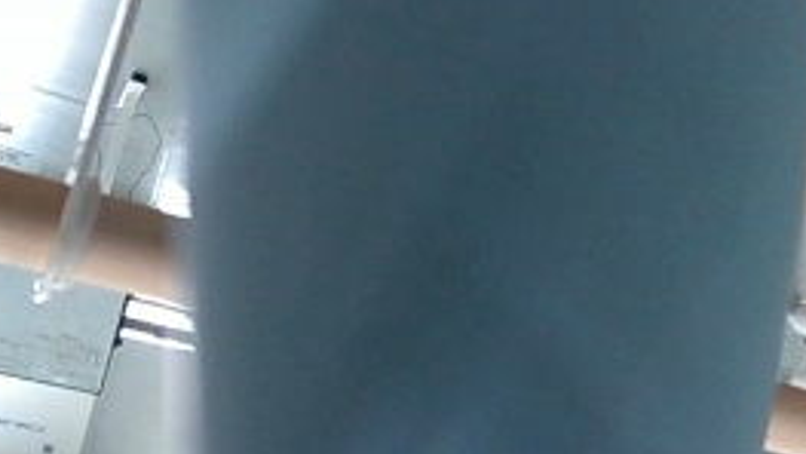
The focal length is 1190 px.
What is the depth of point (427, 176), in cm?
13.0
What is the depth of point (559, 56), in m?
0.129
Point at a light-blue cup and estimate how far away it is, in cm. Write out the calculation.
Pixel: (507, 102)
Endpoints: (203, 398), (767, 398)
Span in pixels = 767 - 203 = 564 px
Physical span: about 6.3 cm
Depth = focal length * physical span / span in pixels = 1190 * 6.3 / 564 = 13.3 cm
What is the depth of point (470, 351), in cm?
13.5
